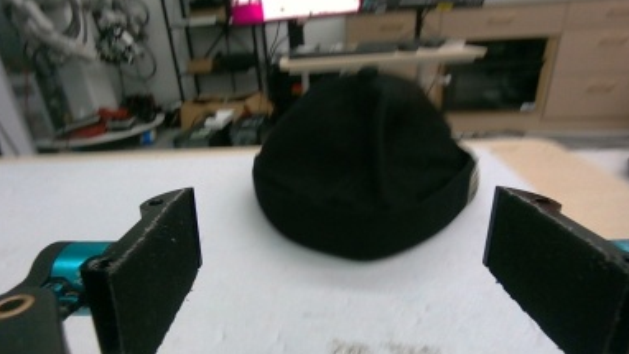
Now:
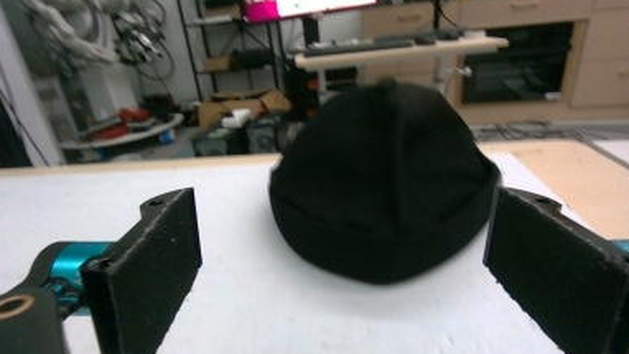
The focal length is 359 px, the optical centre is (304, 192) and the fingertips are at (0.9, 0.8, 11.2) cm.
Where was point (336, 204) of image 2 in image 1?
[319, 184]
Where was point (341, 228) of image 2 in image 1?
[324, 204]
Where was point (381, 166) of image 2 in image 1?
[362, 148]
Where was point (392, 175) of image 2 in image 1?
[373, 155]
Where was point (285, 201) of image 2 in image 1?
[269, 181]
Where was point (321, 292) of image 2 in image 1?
[304, 267]
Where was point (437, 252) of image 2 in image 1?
[416, 230]
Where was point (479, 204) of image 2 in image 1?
[456, 188]
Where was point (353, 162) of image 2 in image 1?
[335, 144]
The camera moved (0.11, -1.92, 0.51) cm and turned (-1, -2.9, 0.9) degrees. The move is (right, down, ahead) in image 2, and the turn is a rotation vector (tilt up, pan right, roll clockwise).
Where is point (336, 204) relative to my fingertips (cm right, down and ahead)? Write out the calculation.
Same point in image 1: (319, 184)
Lens distortion: small
Corrected for the turn = (319, 184) rotated by (1, 2.9, -0.9) degrees = (337, 177)
Disparity in y = 177 - 204 = -27 px
Pixels from centre = 177 - 192 = -15 px
Depth = (focal length × move down - pixels from centre × move ahead) / disparity = (359 × (-1.92) - (-15) × 0.51) / (-27) = (-689.28 - (-7.65)) / (-27) = -681.63 / (-27) = 25.2 cm
Right of the camera = (x - centre x) × depth / focal length = (336 - 304) × 25.2 / 359 = 2.2 cm
Down from the camera = (y - centre y) × depth / focal length = (204 - 192) × 25.2 / 359 = 0.8 cm
Offset = (right, down, depth) - fingertips = (2.2, 0.8, 25.2) - (0.9, 0.8, 11.2) = (1.3, 0.0, 14.0) cm
Between the fingers? no
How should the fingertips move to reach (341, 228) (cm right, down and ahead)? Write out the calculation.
Same point in image 1: (324, 204)
Lens distortion: small
Corrected for the turn = (324, 204) rotated by (1, 2.9, -0.9) degrees = (342, 197)
Disparity in y = 197 - 228 = -31 px
Pixels from centre = 197 - 192 = 5 px
Depth = (focal length × move down - pixels from centre × move ahead) / disparity = (359 × (-1.92) - 5 × 0.51) / (-31) = (-689.28 - 2.55) / (-31) = -691.83 / (-31) = 22.3 cm
Right of the camera = (x - centre x) × depth / focal length = (341 - 304) × 22.3 / 359 = 2.3 cm
Down from the camera = (y - centre y) × depth / focal length = (228 - 192) × 22.3 / 359 = 2.2 cm
Offset = (right, down, depth) - fingertips = (2.3, 2.2, 22.3) - (0.9, 0.8, 11.2) = (1.4, 1.4, 11.1) cm
Between the fingers? no
